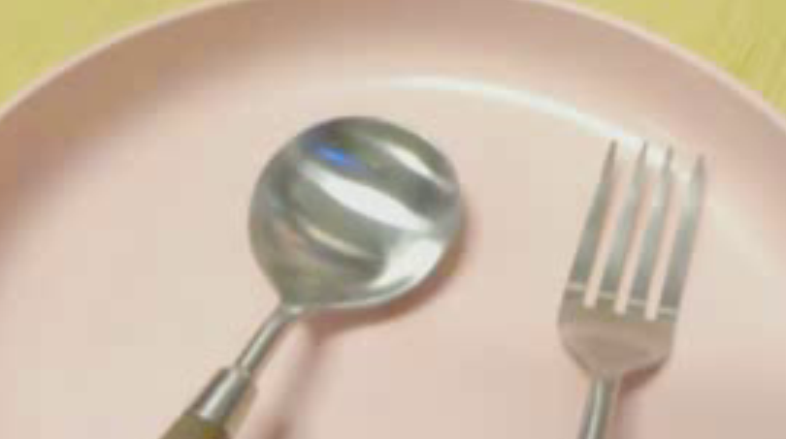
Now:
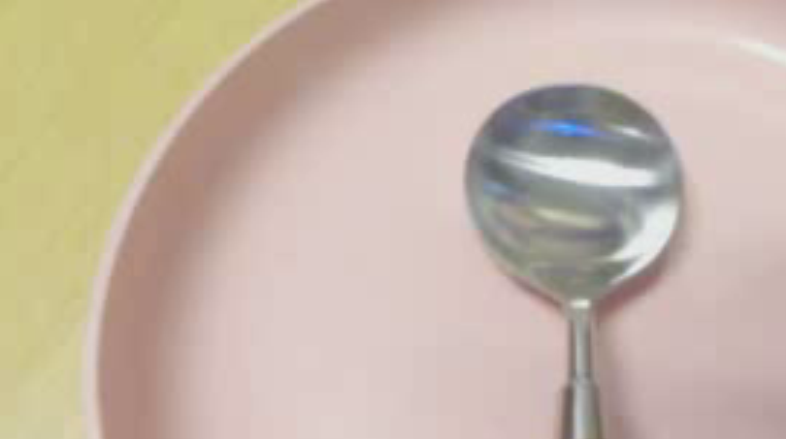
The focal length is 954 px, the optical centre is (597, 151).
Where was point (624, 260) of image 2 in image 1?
[380, 286]
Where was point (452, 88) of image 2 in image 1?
[259, 118]
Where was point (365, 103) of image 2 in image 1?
[168, 130]
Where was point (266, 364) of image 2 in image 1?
[30, 358]
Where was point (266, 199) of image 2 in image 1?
[61, 208]
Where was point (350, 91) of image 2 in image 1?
[156, 118]
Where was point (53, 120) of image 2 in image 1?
out of view
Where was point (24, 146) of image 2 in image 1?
out of view
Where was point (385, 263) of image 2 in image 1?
[154, 278]
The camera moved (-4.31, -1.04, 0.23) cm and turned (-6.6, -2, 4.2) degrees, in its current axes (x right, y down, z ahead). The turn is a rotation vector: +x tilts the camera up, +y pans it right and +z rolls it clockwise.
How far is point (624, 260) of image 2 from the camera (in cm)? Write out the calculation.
Match in image 1: (380, 286)
Lens distortion: too large to triangulate
Depth by eye ≈ 18.9 cm
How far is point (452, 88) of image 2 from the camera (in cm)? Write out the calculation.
Match in image 1: (259, 118)
Lens distortion: too large to triangulate
Depth by eye ≈ 21.7 cm
